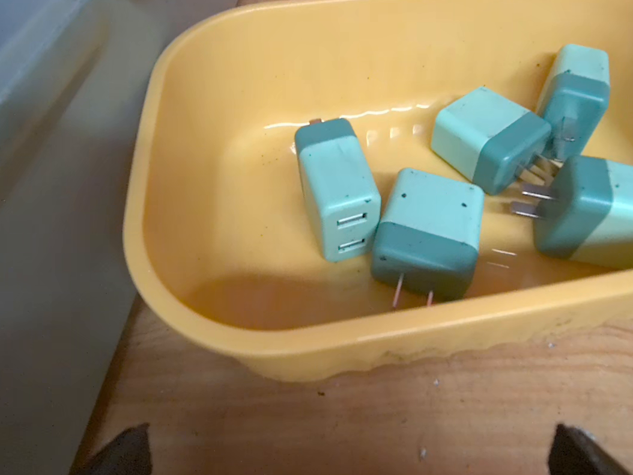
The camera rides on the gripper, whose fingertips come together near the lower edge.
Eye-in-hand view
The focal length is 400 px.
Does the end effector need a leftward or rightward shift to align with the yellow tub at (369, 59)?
right
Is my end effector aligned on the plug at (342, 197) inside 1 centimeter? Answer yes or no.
no
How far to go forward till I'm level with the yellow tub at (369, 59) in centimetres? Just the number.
17.4
